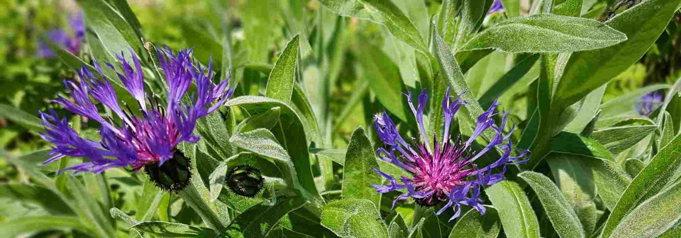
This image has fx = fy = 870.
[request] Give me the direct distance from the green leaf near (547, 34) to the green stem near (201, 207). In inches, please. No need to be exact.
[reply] 5
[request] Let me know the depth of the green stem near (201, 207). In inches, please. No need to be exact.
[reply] 12
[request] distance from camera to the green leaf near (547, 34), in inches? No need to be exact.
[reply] 12
